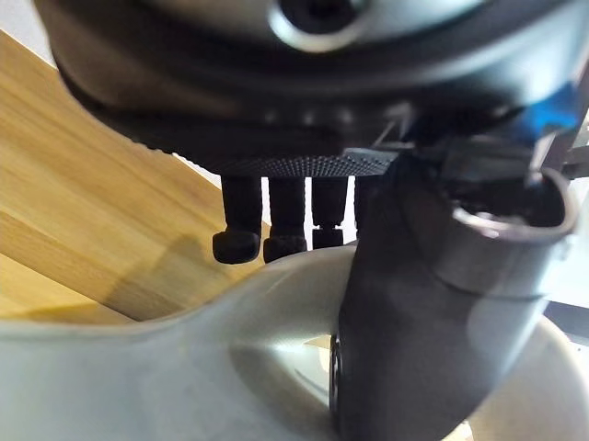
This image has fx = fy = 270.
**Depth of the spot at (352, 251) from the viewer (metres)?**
approximately 0.078 metres

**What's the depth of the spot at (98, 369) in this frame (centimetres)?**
approximately 10.4 centimetres

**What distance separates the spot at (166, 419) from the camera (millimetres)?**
approximately 101 millimetres

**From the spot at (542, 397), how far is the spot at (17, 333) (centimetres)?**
approximately 19.9 centimetres

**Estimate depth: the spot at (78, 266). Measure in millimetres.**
approximately 121 millimetres

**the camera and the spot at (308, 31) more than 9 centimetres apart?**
no

